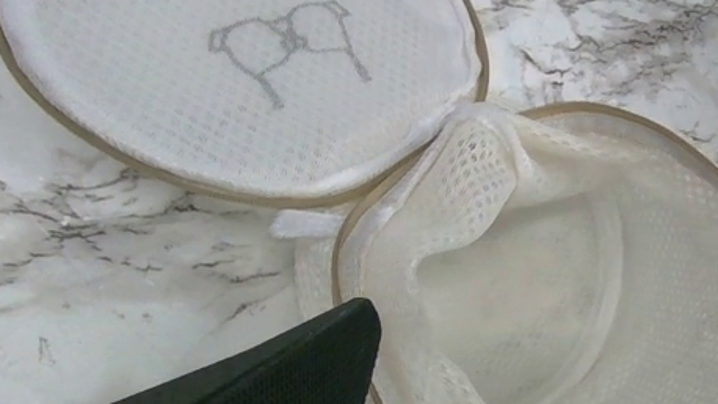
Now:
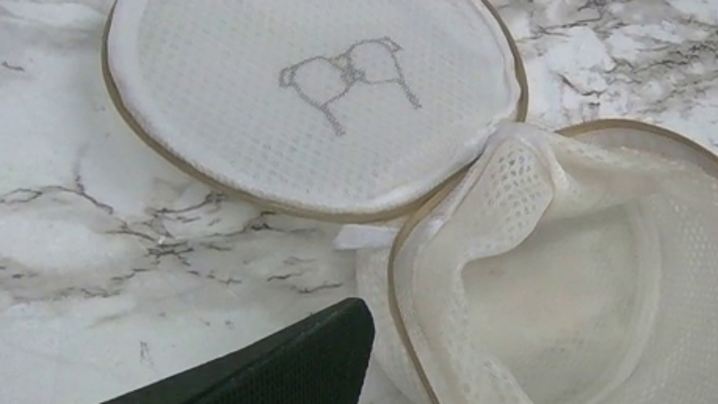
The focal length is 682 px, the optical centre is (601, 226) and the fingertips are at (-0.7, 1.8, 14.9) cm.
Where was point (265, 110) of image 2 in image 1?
[191, 77]
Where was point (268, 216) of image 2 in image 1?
[194, 197]
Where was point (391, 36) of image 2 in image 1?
[338, 0]
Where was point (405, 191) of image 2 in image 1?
[352, 174]
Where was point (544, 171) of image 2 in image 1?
[508, 157]
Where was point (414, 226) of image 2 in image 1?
[362, 213]
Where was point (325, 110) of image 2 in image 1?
[261, 79]
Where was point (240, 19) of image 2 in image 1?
out of view
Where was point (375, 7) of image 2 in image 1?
out of view
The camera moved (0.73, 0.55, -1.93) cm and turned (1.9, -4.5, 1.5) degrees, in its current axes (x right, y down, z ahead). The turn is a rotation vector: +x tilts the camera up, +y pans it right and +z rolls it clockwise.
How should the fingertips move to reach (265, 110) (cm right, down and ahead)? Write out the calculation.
Same point in image 1: (191, 77)
Lens distortion: small
Corrected for the turn = (191, 77) rotated by (-1.9, 4.5, -1.5) degrees = (260, 116)
Disparity in y = 116 - 110 = 6 px, too small to triangulate
Depth by eye ≈ 26.5 cm
Right of the camera ≈ -13.2 cm
Down from the camera ≈ -4.6 cm
Offset = (right, down, depth) - fingertips = (-13.2, -4.6, 26.5) - (-0.7, 1.8, 14.9) = (-12.5, -6.4, 11.6) cm
Between the fingers? no
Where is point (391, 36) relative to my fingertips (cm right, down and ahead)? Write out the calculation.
Same point in image 1: (338, 0)
Lens distortion: small
Corrected for the turn = (338, 0) rotated by (-1.9, 4.5, -1.5) degrees = (395, 36)
Disparity in x = 395 - 391 = 4 px, too small to triangulate
Depth by eye ≈ 30.5 cm
Right of the camera = (x - centre x) · depth / focal length = (391 - 601) · 30.5 / 682 = -9.4 cm
Down from the camera = (y - centre y) · depth / focal length = (36 - 226) · 30.5 / 682 = -8.5 cm
Offset = (right, down, depth) - fingertips = (-9.4, -8.5, 30.5) - (-0.7, 1.8, 14.9) = (-8.7, -10.3, 15.6) cm
Between the fingers? no
